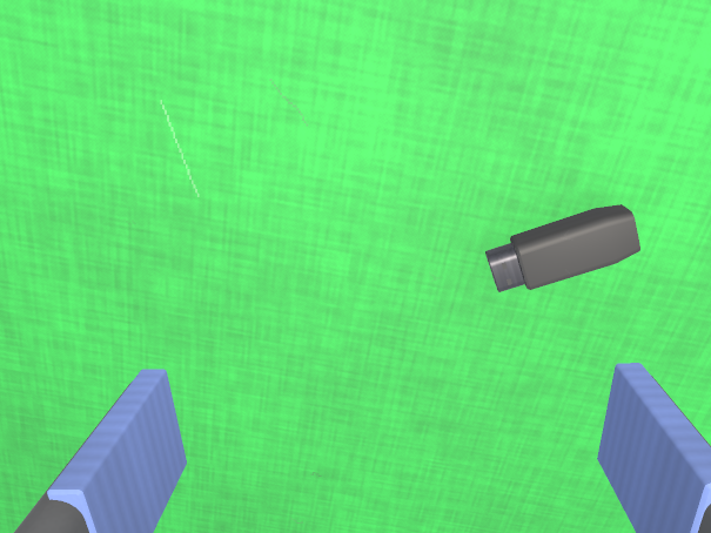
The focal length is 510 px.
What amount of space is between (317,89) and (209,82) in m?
0.025

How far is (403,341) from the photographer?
0.142 metres

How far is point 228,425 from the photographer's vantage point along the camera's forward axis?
16.0cm

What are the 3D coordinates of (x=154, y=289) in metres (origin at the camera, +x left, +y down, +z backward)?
(0.055, 0.006, -0.143)

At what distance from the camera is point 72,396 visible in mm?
161

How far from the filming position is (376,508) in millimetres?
168

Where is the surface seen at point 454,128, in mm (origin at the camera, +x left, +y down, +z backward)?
(-23, -32, -119)

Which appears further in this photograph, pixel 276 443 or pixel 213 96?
pixel 276 443

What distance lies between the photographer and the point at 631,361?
138 mm

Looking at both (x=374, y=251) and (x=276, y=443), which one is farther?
(x=276, y=443)

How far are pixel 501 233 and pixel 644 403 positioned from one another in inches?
2.09

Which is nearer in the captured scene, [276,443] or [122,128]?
[122,128]

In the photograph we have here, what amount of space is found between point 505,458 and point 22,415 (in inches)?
5.99

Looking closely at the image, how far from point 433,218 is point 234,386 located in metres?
0.078

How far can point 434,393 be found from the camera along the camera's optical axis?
14.8cm

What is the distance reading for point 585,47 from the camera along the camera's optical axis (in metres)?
0.109

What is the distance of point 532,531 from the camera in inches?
6.54
